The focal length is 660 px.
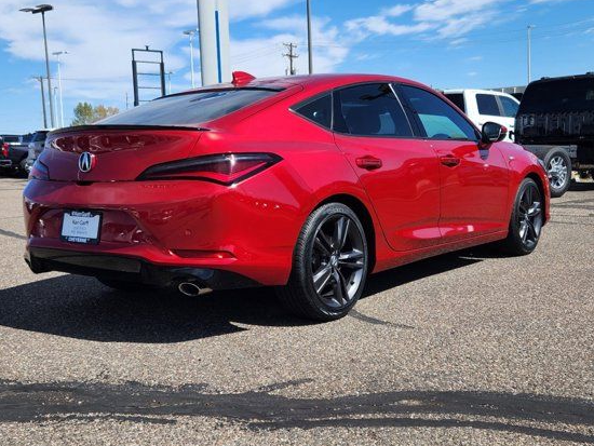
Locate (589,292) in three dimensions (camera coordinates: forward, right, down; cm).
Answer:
(455, 200, 47)

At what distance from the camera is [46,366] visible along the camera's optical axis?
3175mm

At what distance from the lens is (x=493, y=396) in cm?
274

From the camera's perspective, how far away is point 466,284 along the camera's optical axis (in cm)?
488

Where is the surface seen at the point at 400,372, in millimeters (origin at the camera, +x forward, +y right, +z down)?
(3048, 473, 683)

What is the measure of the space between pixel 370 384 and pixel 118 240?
149 cm

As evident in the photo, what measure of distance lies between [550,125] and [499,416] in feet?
33.3

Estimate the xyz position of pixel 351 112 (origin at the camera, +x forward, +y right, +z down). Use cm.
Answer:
(426, 35, -71)

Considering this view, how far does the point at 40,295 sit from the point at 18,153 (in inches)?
888

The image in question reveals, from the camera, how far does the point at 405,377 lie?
2.98m

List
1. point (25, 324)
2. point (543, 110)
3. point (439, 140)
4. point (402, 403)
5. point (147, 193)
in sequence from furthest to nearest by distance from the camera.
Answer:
point (543, 110), point (439, 140), point (25, 324), point (147, 193), point (402, 403)

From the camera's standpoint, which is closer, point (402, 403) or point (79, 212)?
point (402, 403)

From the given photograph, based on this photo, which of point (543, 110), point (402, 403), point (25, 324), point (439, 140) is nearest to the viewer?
point (402, 403)

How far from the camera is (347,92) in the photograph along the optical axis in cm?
430

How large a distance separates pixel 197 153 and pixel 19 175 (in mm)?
26994

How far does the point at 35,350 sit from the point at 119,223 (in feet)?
2.62

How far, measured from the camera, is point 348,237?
4.06 meters

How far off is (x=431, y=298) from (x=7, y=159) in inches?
951

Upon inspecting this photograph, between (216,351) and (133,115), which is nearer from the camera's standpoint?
(216,351)

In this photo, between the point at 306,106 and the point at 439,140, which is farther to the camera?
the point at 439,140

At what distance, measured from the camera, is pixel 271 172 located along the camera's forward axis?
11.5ft

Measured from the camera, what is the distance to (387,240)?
4.27 meters

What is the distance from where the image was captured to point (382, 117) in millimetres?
4529
